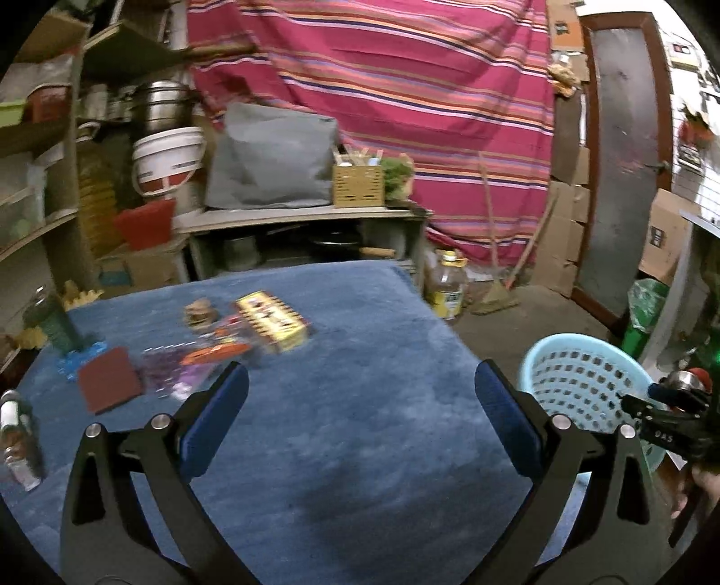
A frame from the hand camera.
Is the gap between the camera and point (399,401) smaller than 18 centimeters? no
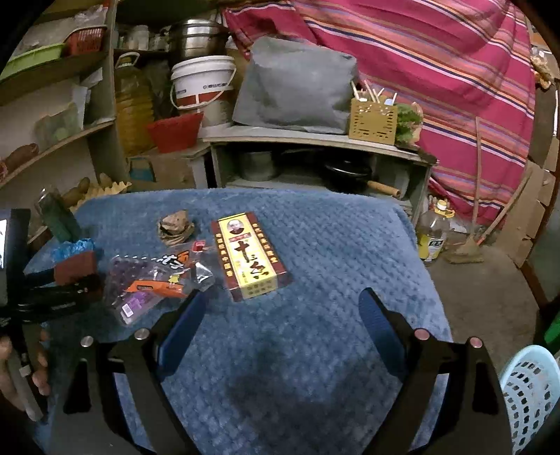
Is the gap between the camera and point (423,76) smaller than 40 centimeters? no
